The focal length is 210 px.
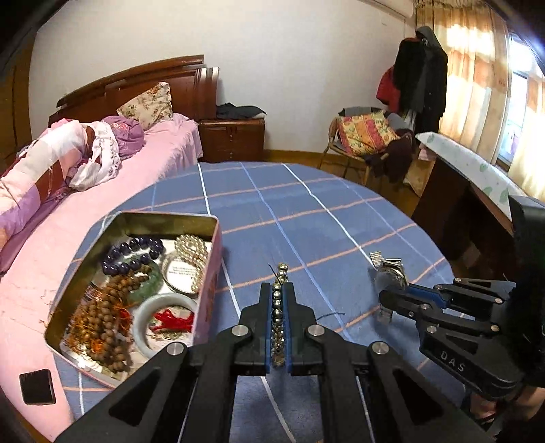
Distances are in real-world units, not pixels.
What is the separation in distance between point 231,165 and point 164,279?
30.0 centimetres

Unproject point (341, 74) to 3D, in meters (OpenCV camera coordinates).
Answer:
(0.677, -1.631, 1.588)

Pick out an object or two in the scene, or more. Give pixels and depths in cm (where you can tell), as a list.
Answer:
- pearl strand (193, 252)
- pale bangle (142, 323)
- watch (390, 273): 16.7 cm
- bead chain (279, 316)

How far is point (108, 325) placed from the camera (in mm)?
128

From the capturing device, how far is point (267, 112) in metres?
1.802

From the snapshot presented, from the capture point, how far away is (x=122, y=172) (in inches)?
28.79

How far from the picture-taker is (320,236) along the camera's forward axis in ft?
0.971

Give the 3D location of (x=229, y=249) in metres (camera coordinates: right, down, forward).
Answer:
(-0.057, 0.018, 0.263)

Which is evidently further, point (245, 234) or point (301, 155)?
point (301, 155)

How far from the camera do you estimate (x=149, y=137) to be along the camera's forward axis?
113.8cm

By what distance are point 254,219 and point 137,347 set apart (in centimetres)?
23.2

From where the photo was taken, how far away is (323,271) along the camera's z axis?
0.251 m

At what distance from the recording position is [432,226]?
1047 mm

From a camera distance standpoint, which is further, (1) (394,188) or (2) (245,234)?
(1) (394,188)

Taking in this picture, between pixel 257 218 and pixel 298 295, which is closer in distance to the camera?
pixel 298 295

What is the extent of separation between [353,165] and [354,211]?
1409 mm

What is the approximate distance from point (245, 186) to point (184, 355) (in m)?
0.338

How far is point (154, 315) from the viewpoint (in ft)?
0.579
